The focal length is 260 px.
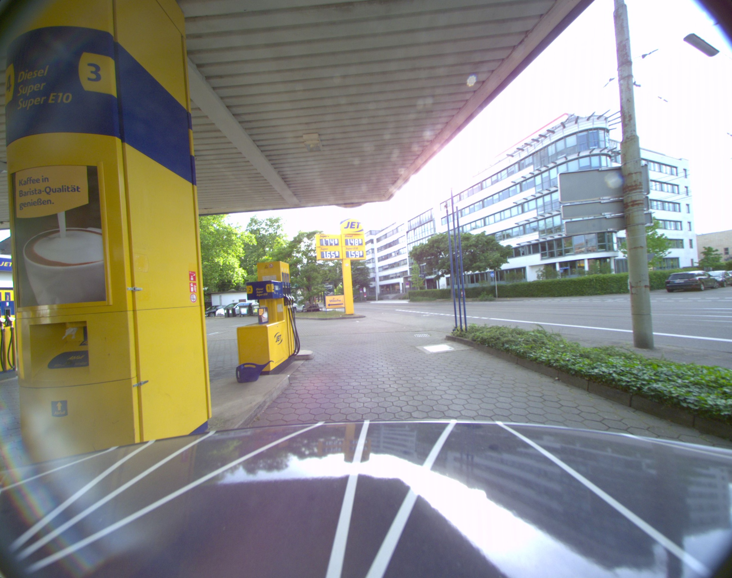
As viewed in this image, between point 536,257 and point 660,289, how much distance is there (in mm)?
12951

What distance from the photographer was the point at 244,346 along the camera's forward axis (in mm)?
4613

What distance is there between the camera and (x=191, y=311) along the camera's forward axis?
2.64 metres

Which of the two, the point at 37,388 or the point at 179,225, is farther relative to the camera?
the point at 179,225

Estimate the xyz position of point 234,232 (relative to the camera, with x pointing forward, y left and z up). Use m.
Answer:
(35.37, 18.34, 8.22)

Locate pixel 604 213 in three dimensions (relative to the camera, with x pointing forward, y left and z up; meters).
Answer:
(6.21, -5.73, 1.89)

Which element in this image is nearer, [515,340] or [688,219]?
[515,340]

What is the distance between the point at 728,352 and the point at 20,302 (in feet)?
38.8

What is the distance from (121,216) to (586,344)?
1006cm

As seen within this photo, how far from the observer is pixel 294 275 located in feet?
80.6

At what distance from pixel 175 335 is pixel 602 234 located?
862 centimetres

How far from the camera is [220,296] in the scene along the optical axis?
35.7m

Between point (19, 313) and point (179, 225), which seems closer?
point (19, 313)

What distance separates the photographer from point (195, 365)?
8.70 feet

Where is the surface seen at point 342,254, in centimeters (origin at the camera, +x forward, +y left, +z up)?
(2086, 200, 302)

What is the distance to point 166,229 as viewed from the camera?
2406 millimetres

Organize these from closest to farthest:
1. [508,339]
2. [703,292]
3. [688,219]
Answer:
[508,339] < [703,292] < [688,219]

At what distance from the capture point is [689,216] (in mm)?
45293

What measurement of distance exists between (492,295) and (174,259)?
3262 cm

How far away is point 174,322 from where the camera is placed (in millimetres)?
2424

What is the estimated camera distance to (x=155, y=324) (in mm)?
2205

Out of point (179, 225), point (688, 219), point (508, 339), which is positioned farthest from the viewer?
point (688, 219)

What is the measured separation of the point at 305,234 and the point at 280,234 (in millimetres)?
34639
